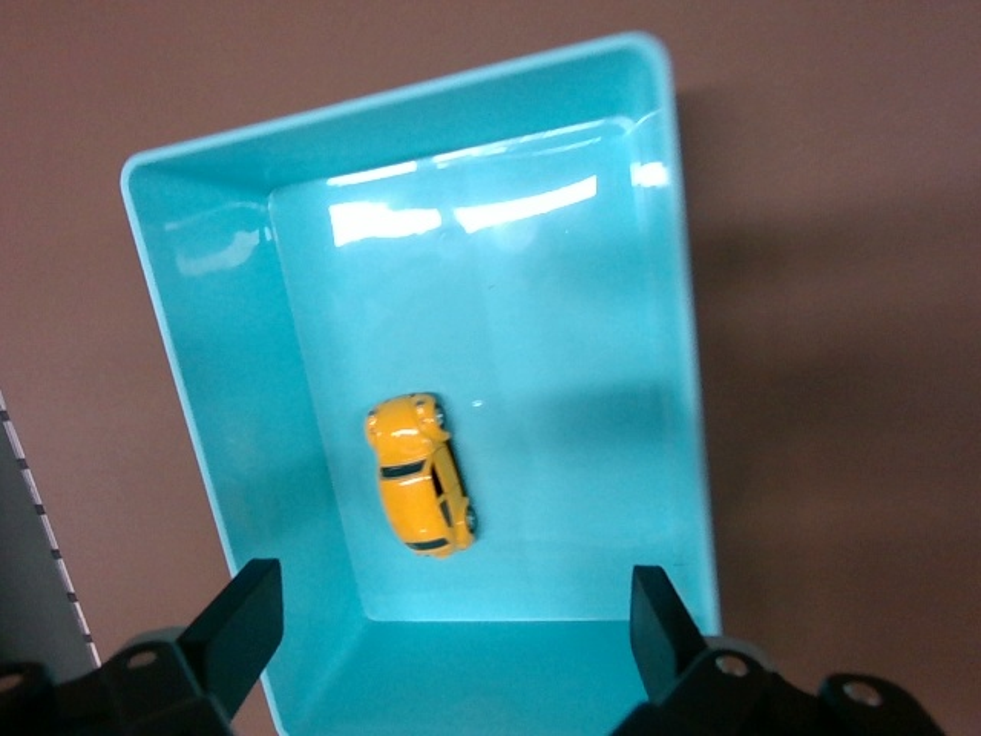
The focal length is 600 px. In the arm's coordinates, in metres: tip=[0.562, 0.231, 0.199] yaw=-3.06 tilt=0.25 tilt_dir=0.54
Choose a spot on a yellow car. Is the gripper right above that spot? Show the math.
Yellow car: at (431, 514)
Going straight down, the gripper lands at: (552, 412)
Error right in the picture ≈ -0.068 m
Error up in the picture ≈ -0.057 m
Picture right, in the arm's axes = (cos(yaw), sin(yaw)) = (cos(-3.06), sin(-3.06)) = (-0.997, -0.082)
Picture up, in the arm's axes = (-sin(yaw), cos(yaw)) = (0.082, -0.997)
Move = error right × picture right + error up × picture up = -0.068 × (-0.997, -0.082) + (-0.057) × (0.082, -0.997) = (0.063, 0.062) m
New position = tip + move = (0.562, 0.231) + (0.063, 0.062) = (0.625, 0.293) m
Distance to move = √(0.063² + 0.062²) = 0.088 m
Lined up (within 0.02 m)? 0.088 ≥ 0.02, so no
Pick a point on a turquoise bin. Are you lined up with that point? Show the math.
Turquoise bin: at (465, 238)
Going straight down, the gripper lands at: (552, 412)
Error right in the picture ≈ -0.049 m
Error up in the picture ≈ 0.102 m
Picture right, in the arm's axes = (cos(yaw), sin(yaw)) = (cos(-3.06), sin(-3.06)) = (-0.997, -0.082)
Picture up, in the arm's axes = (-sin(yaw), cos(yaw)) = (0.082, -0.997)
Move = error right × picture right + error up × picture up = -0.049 × (-0.997, -0.082) + 0.102 × (0.082, -0.997) = (0.057, -0.098) m
New position = tip + move = (0.562, 0.231) + (0.057, -0.098) = (0.619, 0.133) m
Distance to move = √(0.057² + (-0.098)²) = 0.113 m
Lined up (within 0.02 m)? 0.113 ≥ 0.02, so no
